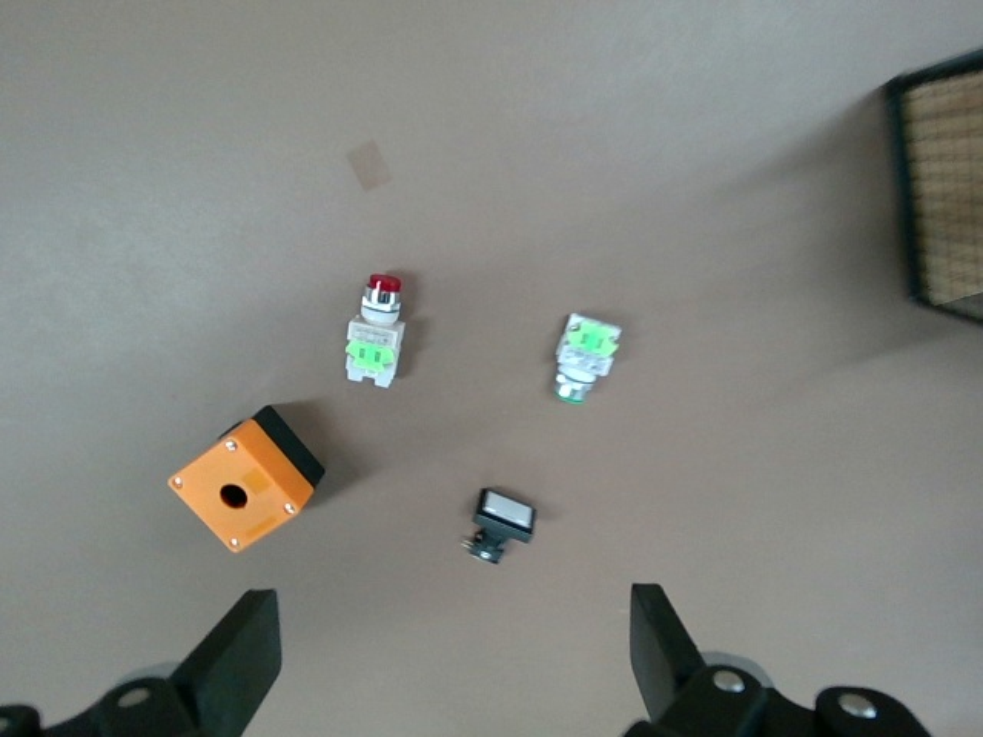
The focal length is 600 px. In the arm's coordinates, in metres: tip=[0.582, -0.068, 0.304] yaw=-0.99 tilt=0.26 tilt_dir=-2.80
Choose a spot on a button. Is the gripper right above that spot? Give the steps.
Button: at (375, 332)
Going straight down, the gripper lands at: (506, 320)
Error right in the picture ≈ -0.095 m
Error up in the picture ≈ -0.001 m
Picture right, in the arm's axes = (cos(yaw), sin(yaw)) = (cos(-0.99), sin(-0.99)) = (0.549, -0.836)
Picture up, in the arm's axes = (-sin(yaw), cos(yaw)) = (0.836, 0.549)
Move = error right × picture right + error up × picture up = -0.095 × (0.549, -0.836) + (-0.001) × (0.836, 0.549) = (-0.053, 0.079) m
Target = tip + move = (0.582, -0.068) + (-0.053, 0.079) = (0.529, 0.011) m
Length of the move = √((-0.053)² + 0.079²) = 0.095 m
Lined up (within 0.02 m)? 0.095 ≥ 0.02, so no
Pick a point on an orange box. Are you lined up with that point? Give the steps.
Orange box: at (246, 478)
Going straight down, the gripper lands at: (506, 320)
Error right in the picture ≈ -0.192 m
Error up in the picture ≈ -0.101 m
Picture right, in the arm's axes = (cos(yaw), sin(yaw)) = (cos(-0.99), sin(-0.99)) = (0.549, -0.836)
Picture up, in the arm's axes = (-sin(yaw), cos(yaw)) = (0.836, 0.549)
Move = error right × picture right + error up × picture up = -0.192 × (0.549, -0.836) + (-0.101) × (0.836, 0.549) = (-0.190, 0.105) m
Target = tip + move = (0.582, -0.068) + (-0.190, 0.105) = (0.392, 0.037) m
Length of the move = √((-0.190)² + 0.105²) = 0.217 m
Lined up (within 0.02 m)? 0.217 ≥ 0.02, so no
